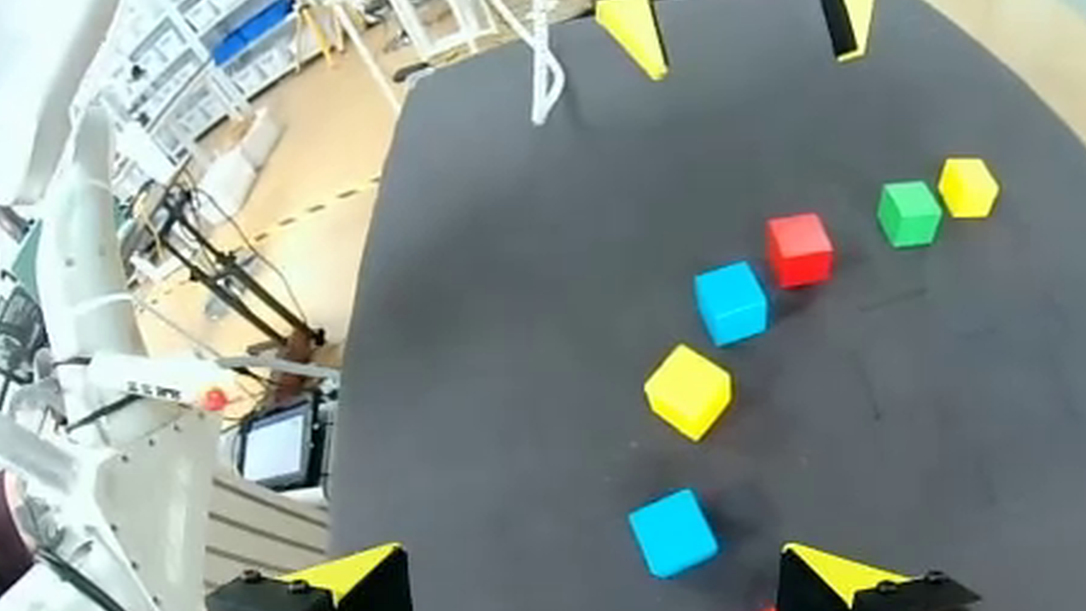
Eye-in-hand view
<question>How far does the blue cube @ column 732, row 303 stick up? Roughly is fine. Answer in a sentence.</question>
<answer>In this pose, the height of the blue cube @ column 732, row 303 is 29 millimetres.</answer>
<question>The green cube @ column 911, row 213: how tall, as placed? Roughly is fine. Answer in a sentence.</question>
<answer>In this pose, the height of the green cube @ column 911, row 213 is 29 millimetres.</answer>
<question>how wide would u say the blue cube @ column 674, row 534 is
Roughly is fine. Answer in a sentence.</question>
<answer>To grasp the blue cube @ column 674, row 534, the gripper must open about 31 millimetres.</answer>
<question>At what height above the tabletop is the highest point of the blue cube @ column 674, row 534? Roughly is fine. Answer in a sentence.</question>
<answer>The top of the blue cube @ column 674, row 534 is 30 millimetres above the tabletop.</answer>
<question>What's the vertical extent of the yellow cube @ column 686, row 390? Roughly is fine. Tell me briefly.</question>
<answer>The yellow cube @ column 686, row 390 stands 30 millimetres high.</answer>
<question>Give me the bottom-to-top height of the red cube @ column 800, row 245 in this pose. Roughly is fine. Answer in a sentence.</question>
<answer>The red cube @ column 800, row 245 rises 28 millimetres from the tabletop.</answer>
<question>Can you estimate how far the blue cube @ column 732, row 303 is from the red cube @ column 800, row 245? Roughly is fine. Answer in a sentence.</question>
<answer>In the real scene, the red cube @ column 800, row 245 and the blue cube @ column 732, row 303 are separated by 57 millimetres, point to point.</answer>
